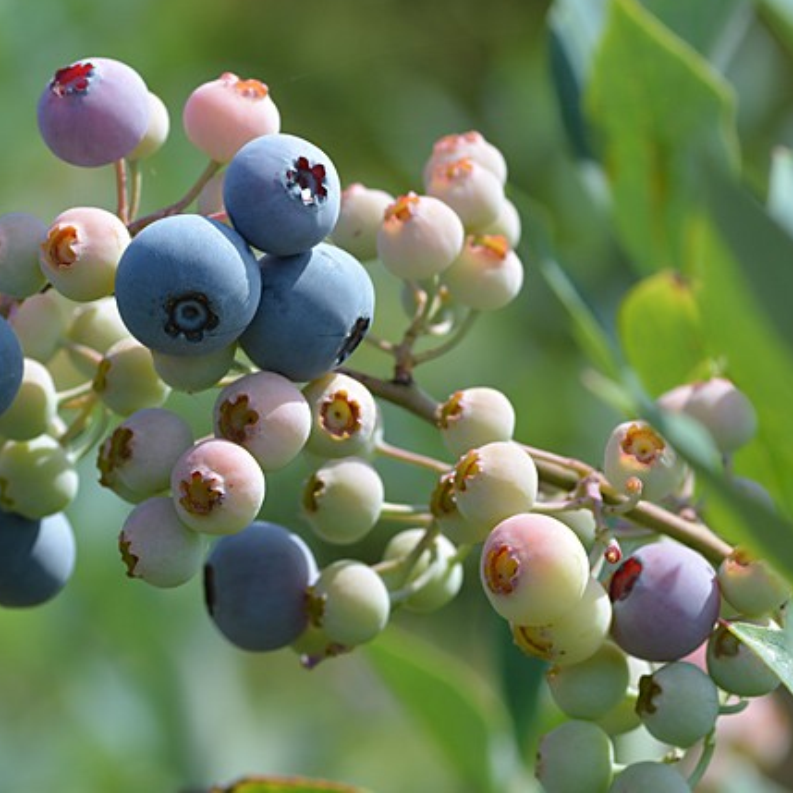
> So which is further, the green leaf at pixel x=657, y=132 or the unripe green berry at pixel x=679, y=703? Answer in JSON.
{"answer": "green leaf"}
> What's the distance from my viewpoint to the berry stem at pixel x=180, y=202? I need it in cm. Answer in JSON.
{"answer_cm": 24.3}
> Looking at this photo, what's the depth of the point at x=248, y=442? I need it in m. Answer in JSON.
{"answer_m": 0.227}
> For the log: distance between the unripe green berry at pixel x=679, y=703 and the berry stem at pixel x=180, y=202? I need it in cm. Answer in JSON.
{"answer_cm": 7.0}
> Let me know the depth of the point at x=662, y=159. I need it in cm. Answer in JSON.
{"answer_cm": 27.2}
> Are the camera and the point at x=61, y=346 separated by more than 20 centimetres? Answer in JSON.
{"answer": true}
